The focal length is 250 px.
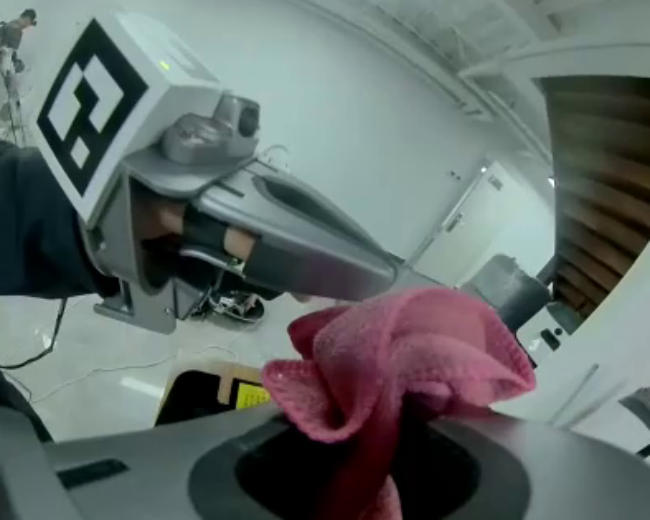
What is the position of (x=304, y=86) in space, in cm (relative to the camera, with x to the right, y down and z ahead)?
(-26.8, -190.9, 246.9)

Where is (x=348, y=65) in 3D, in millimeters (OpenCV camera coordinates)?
(207, -2147, 2353)

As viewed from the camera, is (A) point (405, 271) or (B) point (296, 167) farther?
(A) point (405, 271)

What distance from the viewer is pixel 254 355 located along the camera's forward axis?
1.57 m

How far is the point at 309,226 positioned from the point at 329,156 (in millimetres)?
2992

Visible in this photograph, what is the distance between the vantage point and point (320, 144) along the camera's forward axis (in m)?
2.78

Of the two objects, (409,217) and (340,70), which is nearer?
(340,70)

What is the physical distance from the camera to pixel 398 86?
96.37 inches

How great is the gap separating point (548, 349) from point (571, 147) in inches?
64.20

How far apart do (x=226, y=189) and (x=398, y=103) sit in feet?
10.29

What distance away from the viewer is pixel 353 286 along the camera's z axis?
11.6 cm

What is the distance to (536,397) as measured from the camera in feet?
2.35

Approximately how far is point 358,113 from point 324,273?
9.947 feet

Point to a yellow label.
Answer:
(253, 397)

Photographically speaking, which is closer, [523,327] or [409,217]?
[523,327]

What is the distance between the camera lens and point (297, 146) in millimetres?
2782

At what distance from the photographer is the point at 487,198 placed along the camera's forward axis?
9.948ft

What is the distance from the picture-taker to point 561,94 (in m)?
1.18
